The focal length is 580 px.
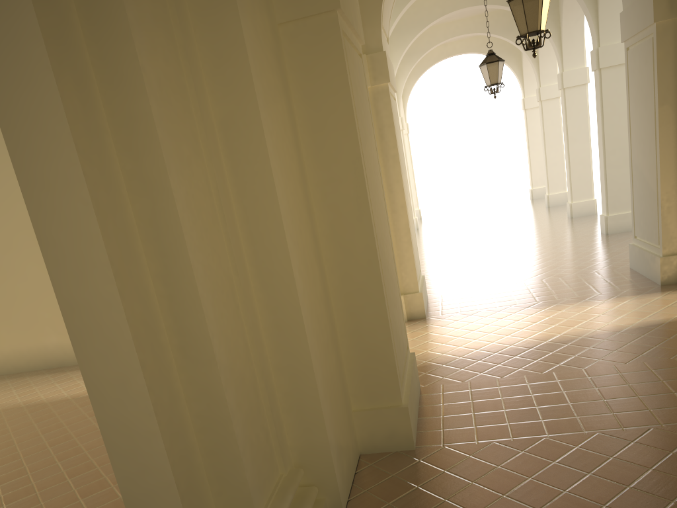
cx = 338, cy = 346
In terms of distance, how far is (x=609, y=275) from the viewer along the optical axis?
9.78 metres

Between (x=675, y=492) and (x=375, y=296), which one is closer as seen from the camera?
(x=675, y=492)

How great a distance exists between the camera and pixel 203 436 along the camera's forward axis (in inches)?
137

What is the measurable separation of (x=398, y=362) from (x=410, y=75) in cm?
2158

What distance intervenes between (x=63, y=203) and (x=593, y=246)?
11.9 m

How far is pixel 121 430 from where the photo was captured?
314cm

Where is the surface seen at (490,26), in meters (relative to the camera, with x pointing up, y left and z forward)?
(10.63, -5.04, 19.23)

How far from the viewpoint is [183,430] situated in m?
3.35

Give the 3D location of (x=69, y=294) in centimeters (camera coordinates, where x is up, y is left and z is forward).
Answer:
(27, 137, 293)

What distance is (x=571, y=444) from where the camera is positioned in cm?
474

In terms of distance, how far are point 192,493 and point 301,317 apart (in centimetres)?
135

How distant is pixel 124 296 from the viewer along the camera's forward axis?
2.93m

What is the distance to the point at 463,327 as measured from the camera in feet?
27.8

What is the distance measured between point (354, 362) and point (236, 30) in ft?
8.81

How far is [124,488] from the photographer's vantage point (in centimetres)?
326

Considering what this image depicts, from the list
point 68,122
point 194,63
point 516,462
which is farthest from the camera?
point 516,462

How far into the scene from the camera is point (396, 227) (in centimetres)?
906

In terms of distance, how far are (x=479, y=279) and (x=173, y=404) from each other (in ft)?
29.7

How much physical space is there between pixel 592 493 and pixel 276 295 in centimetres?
260

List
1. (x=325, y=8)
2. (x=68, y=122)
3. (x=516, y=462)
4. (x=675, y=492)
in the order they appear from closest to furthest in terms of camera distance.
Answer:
1. (x=68, y=122)
2. (x=675, y=492)
3. (x=325, y=8)
4. (x=516, y=462)

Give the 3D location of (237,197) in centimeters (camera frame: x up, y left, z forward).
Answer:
(97, 66, 377)

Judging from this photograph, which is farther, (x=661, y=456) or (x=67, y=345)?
(x=67, y=345)

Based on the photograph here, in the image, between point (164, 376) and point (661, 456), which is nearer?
point (164, 376)
